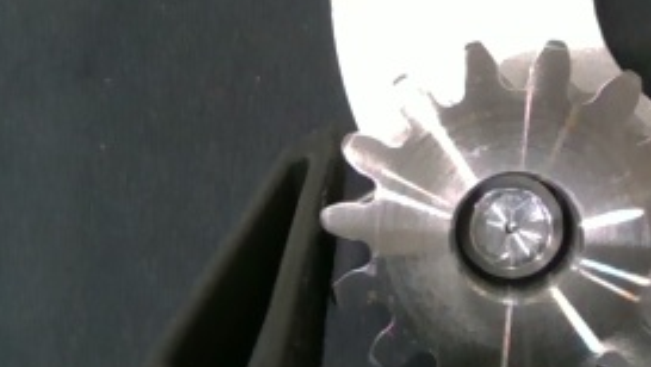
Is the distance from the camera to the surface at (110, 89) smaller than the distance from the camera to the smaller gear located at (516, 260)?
No.
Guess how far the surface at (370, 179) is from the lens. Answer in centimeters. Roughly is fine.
Around 10 centimeters.
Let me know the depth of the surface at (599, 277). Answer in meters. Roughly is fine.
Around 0.09 meters.
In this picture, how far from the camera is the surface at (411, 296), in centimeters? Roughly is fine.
Around 10 centimeters.
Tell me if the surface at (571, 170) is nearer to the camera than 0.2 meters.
Yes.
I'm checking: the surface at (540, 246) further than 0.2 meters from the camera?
No.
